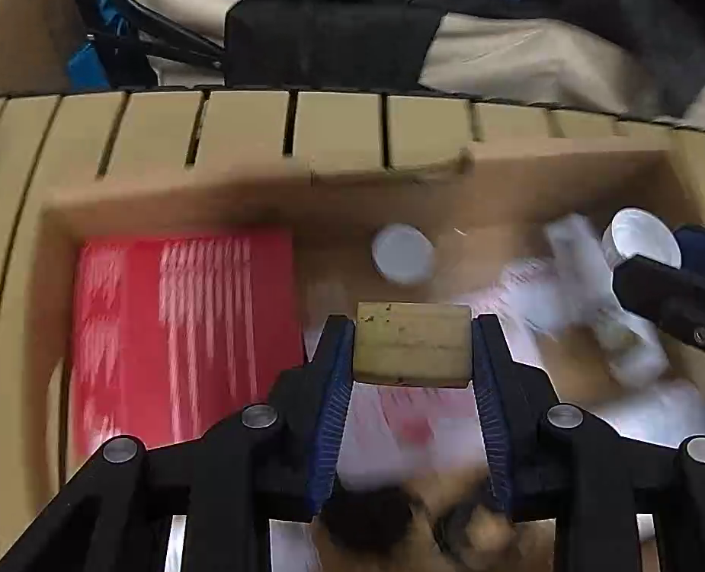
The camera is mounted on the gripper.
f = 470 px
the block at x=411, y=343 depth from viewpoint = 121mm.
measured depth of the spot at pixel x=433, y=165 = 204mm.
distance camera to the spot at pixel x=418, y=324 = 123mm.
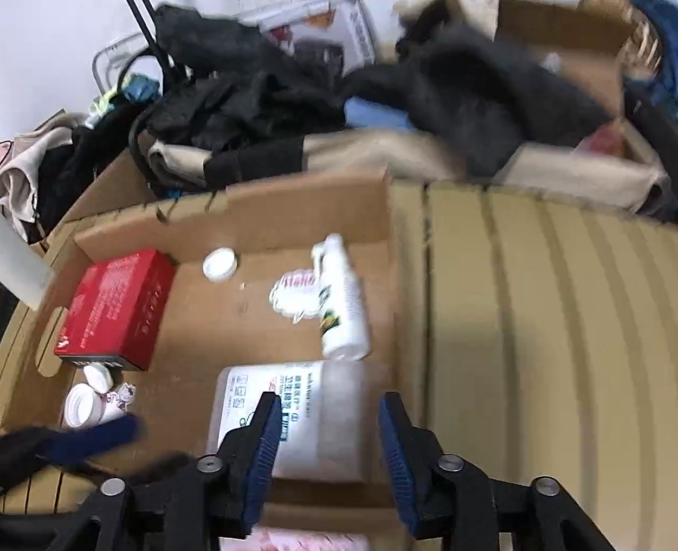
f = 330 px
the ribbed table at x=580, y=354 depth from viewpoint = 189mm.
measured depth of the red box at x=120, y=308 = 232mm.
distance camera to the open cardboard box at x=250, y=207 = 250mm.
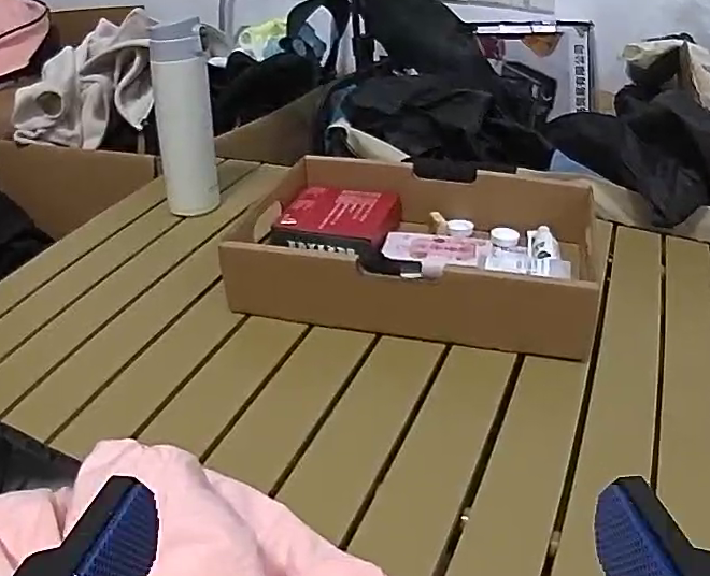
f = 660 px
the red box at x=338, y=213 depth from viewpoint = 660mm.
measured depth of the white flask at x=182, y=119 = 692mm.
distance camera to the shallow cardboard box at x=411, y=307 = 525mm.
